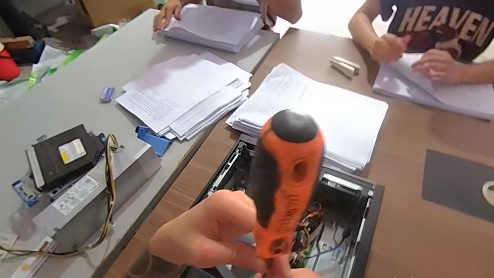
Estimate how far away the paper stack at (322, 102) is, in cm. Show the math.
Edges: (241, 104), (372, 153)
Real span ≈ 33.9 cm
Span in pixels = sqrt((372 - 241)^2 + (153 - 104)^2) = 140 px
Focal length ≈ 260 px
Distance from the camera = focal length * real span / span in pixels = 260 * 33.9 / 140 = 63.0 cm
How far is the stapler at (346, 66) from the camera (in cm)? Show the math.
Edges: (329, 60), (358, 74)
Real span ≈ 9.8 cm
Span in pixels = sqrt((358 - 329)^2 + (74 - 60)^2) = 32 px
Distance from the camera = focal length * real span / span in pixels = 260 * 9.8 / 32 = 79.6 cm
